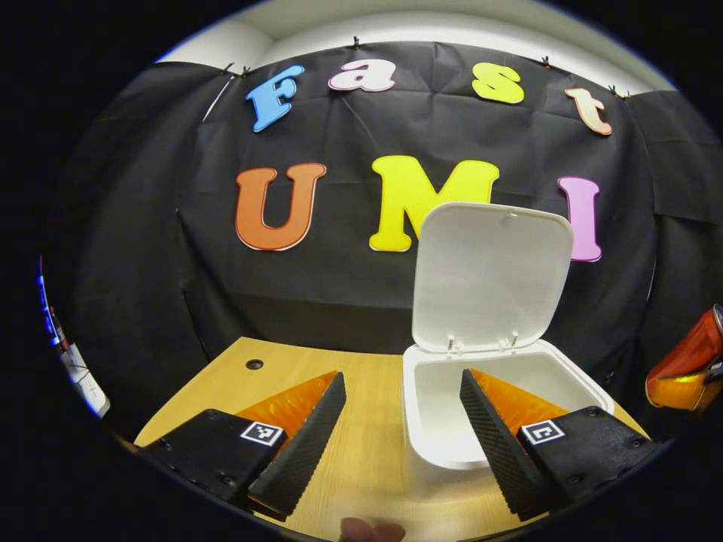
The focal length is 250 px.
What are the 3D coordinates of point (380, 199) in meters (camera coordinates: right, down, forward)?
(0.045, -0.213, 0.603)

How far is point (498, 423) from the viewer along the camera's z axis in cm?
6.8

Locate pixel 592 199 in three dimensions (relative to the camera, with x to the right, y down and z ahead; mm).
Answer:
(692, -267, 454)

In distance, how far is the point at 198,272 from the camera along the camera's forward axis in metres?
0.740

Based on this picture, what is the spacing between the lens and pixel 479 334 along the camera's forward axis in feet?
0.837

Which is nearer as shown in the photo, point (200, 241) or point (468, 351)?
point (468, 351)

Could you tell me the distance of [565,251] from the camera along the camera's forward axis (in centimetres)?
20.8

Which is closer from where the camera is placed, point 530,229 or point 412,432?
point 412,432

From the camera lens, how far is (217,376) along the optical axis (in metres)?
0.556

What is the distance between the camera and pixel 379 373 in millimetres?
633

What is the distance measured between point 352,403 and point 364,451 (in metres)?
0.158

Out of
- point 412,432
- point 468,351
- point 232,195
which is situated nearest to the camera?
point 412,432

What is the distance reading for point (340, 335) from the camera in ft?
2.312

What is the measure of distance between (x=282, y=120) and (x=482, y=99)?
63.8 cm

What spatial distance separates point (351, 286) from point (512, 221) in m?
0.498

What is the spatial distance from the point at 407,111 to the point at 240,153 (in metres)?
0.557

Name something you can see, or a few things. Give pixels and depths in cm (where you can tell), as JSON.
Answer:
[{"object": "light wooden table", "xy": [369, 436], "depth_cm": 40.1}, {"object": "can", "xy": [691, 354]}, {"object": "white bin", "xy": [447, 415]}]

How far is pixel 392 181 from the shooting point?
0.584 meters
